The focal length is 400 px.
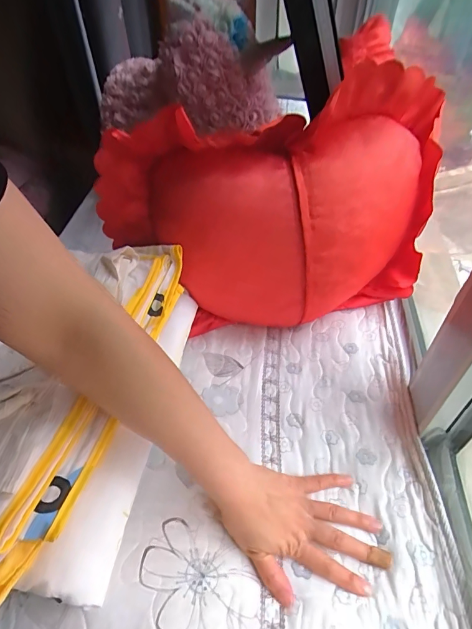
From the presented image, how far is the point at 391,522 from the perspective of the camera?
40.1cm

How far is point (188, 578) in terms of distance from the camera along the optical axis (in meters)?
0.378

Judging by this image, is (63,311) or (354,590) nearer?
(63,311)

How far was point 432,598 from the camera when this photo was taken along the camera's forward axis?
35.6cm

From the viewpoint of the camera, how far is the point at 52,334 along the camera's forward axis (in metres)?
0.278

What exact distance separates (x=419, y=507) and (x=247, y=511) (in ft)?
0.581

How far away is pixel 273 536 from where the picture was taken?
38.4cm

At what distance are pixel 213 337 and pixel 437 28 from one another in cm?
148.2

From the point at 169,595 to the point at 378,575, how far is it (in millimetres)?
197

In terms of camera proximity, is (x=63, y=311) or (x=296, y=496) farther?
(x=296, y=496)

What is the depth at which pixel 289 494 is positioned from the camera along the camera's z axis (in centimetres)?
41.6

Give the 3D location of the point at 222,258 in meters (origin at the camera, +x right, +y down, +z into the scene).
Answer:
(-0.016, -0.067, 0.477)

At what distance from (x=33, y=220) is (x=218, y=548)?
1.136 feet

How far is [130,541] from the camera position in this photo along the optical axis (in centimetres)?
40.0

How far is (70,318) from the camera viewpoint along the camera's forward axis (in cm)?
27.4

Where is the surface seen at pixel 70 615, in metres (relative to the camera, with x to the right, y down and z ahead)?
(-0.149, 0.270, 0.357)

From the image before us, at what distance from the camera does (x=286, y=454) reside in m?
0.463

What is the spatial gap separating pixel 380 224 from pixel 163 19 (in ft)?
3.269

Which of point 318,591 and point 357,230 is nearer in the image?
point 318,591

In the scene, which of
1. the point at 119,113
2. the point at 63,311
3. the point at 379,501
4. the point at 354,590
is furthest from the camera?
the point at 119,113

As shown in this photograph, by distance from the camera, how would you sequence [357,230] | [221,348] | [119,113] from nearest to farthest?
[357,230], [221,348], [119,113]

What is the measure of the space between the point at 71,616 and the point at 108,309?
11.35 inches

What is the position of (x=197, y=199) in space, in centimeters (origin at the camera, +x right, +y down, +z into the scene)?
(-4.4, -13.1, 45.5)
